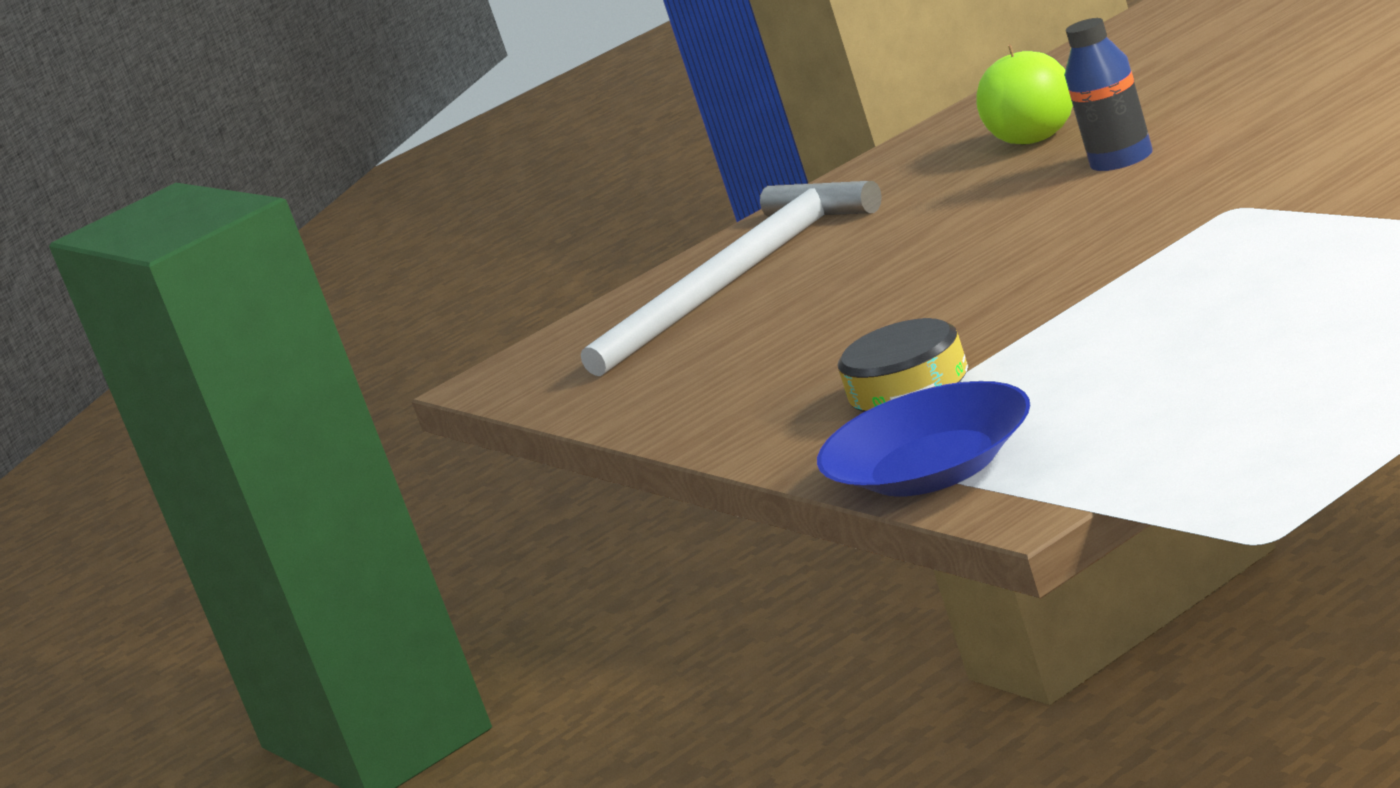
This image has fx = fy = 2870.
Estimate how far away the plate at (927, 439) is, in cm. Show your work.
Real span ~ 13.7 cm
Edges: (824, 474), (1029, 406)
Span in pixels = sqrt((1029 - 824)**2 + (474 - 406)**2) = 216 px
Distance = focal length * real span / span in pixels = 2870 * 13.7 / 216 = 182.0 cm
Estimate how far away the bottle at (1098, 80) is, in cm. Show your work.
Real span ~ 12.0 cm
Edges: (1082, 20), (1123, 167)
Span in pixels = sqrt((1123 - 1082)**2 + (167 - 20)**2) = 153 px
Distance = focal length * real span / span in pixels = 2870 * 12.0 / 153 = 225.1 cm
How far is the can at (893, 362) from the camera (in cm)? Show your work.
Real span ~ 8.3 cm
Edges: (842, 379), (959, 342)
Span in pixels = sqrt((959 - 842)**2 + (379 - 342)**2) = 123 px
Distance = focal length * real span / span in pixels = 2870 * 8.3 / 123 = 193.7 cm
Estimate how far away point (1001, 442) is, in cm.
177.9
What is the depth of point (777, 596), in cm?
381.2
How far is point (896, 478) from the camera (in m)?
1.83
